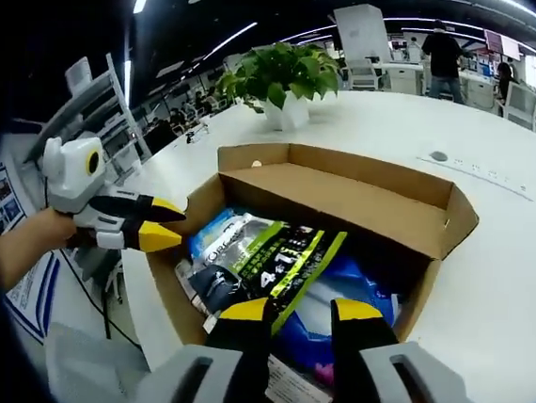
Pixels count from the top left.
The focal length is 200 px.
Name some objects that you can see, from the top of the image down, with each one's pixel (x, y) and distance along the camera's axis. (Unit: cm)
1. white office chair: [362, 74], 246.6 cm
2. green potted plant: [277, 80], 44.8 cm
3. white cabinet: [402, 80], 206.4 cm
4. white office chair: [190, 112], 513.9 cm
5. blue plastic package: [197, 243], 26.1 cm
6. blue plastic package: [305, 338], 12.1 cm

